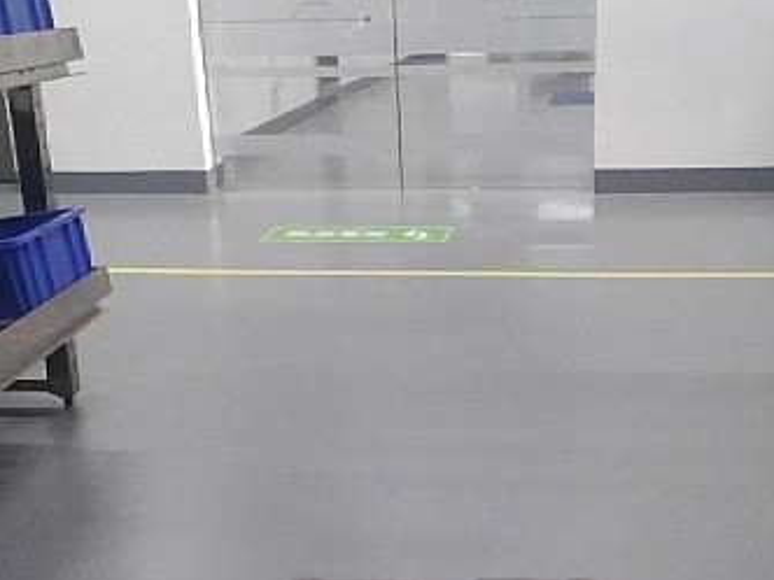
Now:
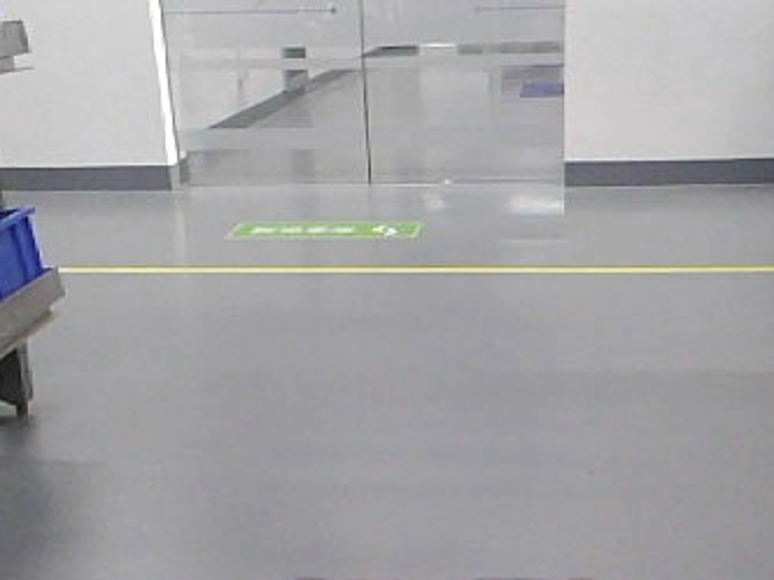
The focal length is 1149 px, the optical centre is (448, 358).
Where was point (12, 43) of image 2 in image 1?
[67, 49]
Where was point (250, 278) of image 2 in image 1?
[285, 279]
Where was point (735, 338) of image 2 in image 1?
[761, 342]
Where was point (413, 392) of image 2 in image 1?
[445, 390]
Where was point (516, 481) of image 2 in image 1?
[545, 475]
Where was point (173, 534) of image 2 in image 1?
[216, 521]
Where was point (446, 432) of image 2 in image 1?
[477, 428]
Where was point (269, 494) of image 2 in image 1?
[307, 485]
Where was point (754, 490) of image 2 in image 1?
out of view
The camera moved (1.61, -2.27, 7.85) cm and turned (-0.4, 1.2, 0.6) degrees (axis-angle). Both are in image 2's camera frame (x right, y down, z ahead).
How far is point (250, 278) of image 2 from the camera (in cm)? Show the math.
In image 1: (285, 279)
Lens distortion: small
Corrected for the turn = (285, 279) rotated by (0.4, -1.2, -0.6) degrees = (259, 273)
Disparity in x = 259 - 250 = 9 px, too small to triangulate
Estimated depth ≈ 379.8 cm
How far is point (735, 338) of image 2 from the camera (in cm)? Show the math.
In image 1: (761, 342)
Lens distortion: small
Corrected for the turn = (761, 342) rotated by (0.4, -1.2, -0.6) degrees = (735, 331)
Disparity in y = 331 - 338 = -7 px, too small to triangulate
Estimated depth ≈ 304.1 cm
